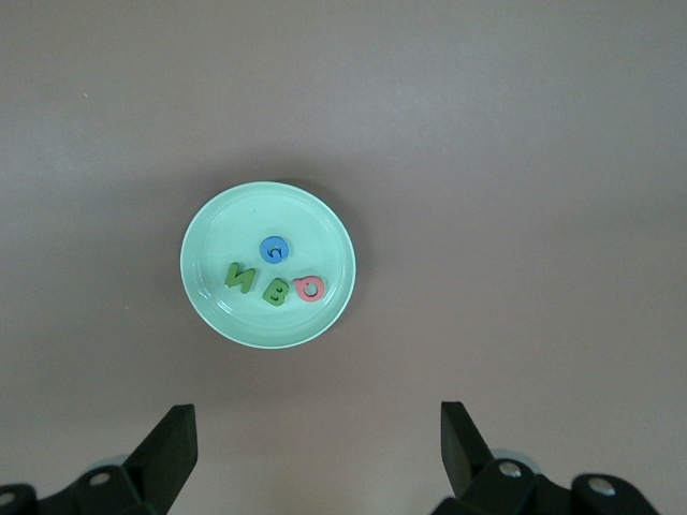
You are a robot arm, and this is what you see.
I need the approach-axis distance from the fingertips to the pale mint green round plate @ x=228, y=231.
approx. 32.6 centimeters
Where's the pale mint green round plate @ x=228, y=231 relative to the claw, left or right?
left
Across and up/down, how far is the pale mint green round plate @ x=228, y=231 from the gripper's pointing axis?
12.2 centimeters left; 5.5 centimeters up
